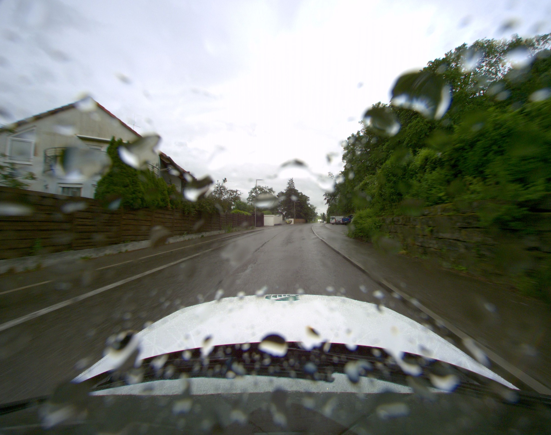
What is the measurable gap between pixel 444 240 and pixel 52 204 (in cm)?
1177

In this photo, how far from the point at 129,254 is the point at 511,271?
458 inches

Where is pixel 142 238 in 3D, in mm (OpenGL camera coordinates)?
(-6612, -1070, -9968)

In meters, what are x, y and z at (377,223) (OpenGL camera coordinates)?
(5.09, -0.35, -10.72)

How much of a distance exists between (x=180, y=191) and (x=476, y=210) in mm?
16811

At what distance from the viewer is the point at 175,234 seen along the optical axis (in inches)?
501

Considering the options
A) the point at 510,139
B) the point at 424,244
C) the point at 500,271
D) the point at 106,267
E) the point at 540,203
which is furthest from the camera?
the point at 424,244

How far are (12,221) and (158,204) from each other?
5.38 metres

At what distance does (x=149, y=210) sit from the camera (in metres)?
10.3

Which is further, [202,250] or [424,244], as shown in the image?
[202,250]

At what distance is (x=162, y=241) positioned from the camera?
36.5 ft

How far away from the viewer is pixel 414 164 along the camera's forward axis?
9.33 meters

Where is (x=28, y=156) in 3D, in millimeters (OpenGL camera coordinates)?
(-13709, 3246, -11272)

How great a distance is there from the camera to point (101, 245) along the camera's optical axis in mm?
7784

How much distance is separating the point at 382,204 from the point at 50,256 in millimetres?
14133

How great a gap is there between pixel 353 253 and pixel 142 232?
9736 millimetres

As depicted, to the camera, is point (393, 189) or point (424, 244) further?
point (393, 189)

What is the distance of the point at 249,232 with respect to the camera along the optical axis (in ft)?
79.6

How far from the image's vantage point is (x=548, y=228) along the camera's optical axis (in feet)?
12.3

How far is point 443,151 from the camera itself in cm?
688

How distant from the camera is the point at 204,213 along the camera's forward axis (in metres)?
16.8

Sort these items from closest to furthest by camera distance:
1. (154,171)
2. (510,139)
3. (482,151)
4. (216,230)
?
(510,139) < (482,151) < (154,171) < (216,230)

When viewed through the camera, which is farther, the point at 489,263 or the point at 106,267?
the point at 106,267
